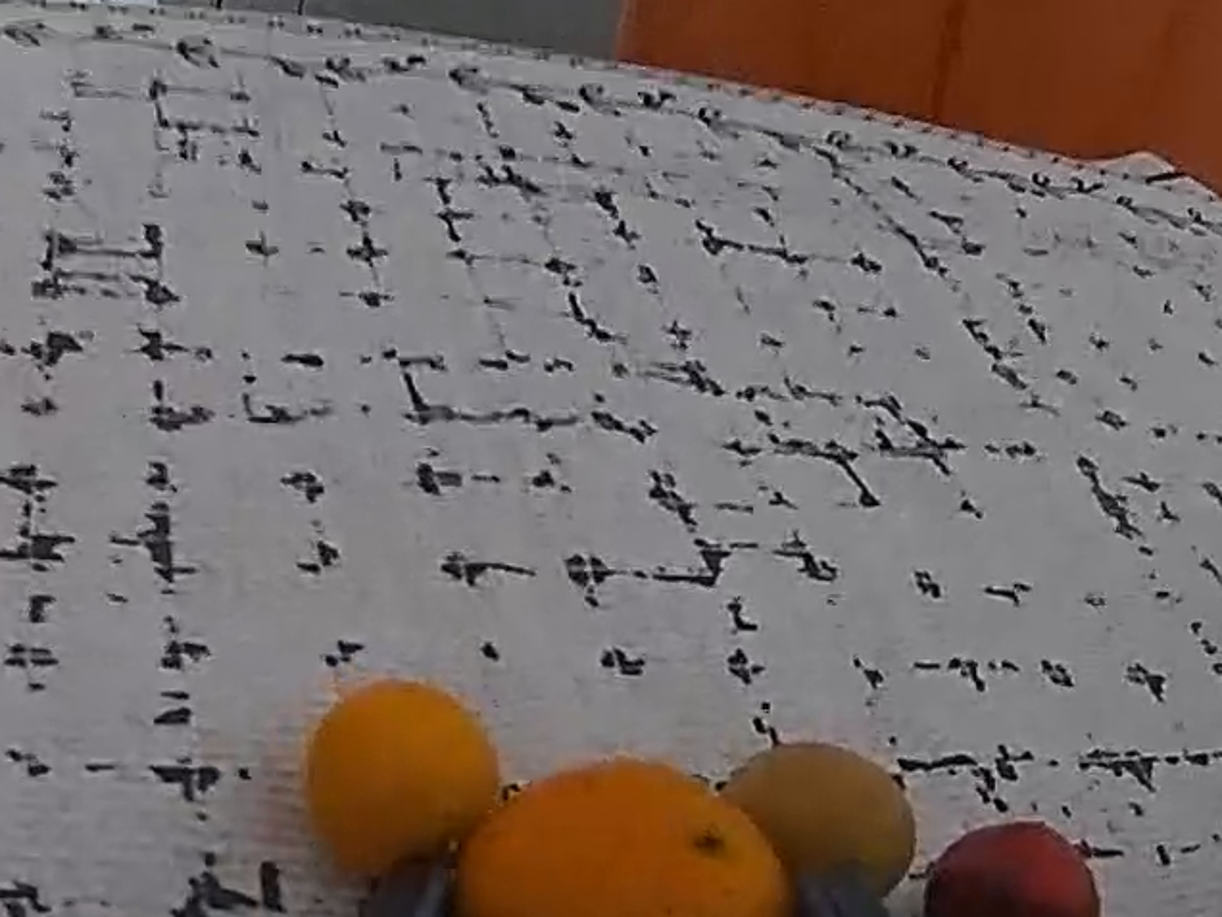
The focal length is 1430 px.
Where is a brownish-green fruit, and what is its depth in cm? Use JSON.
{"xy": [821, 800], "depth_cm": 18.8}
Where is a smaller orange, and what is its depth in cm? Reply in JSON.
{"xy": [394, 766], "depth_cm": 16.8}
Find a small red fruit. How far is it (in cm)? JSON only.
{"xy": [1013, 879], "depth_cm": 18.9}
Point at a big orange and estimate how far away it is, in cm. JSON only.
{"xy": [619, 904], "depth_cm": 14.1}
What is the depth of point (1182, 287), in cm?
42.3
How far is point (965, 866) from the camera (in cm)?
19.1
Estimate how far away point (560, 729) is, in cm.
20.8
